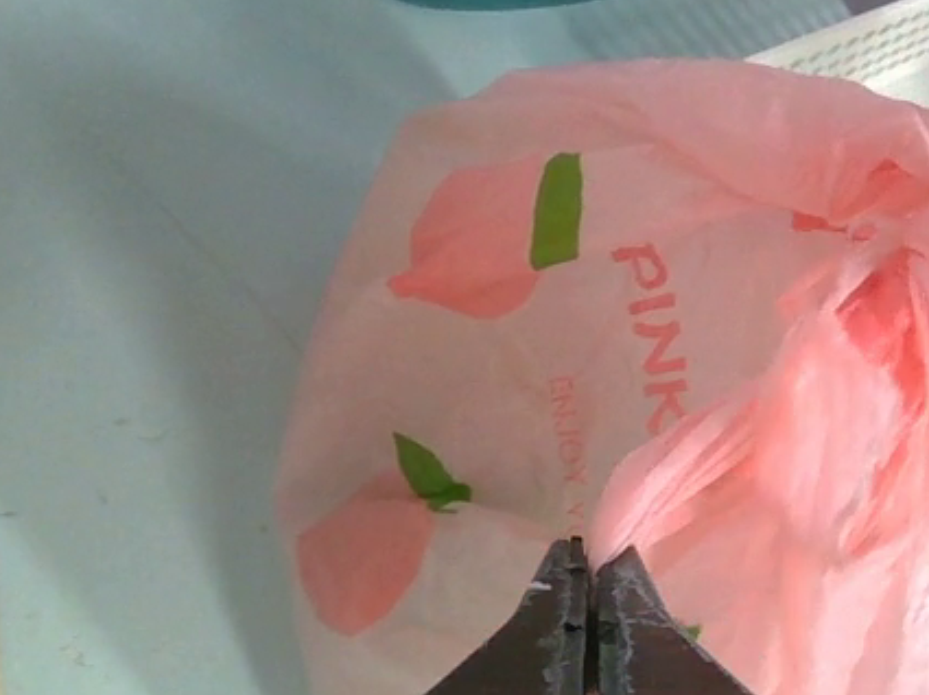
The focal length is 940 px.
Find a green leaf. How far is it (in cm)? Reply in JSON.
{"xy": [558, 189], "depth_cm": 24.7}
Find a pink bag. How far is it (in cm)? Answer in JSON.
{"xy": [803, 357], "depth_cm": 15.8}
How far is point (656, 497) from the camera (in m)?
0.148
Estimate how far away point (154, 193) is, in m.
0.379
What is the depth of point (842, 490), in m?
0.161
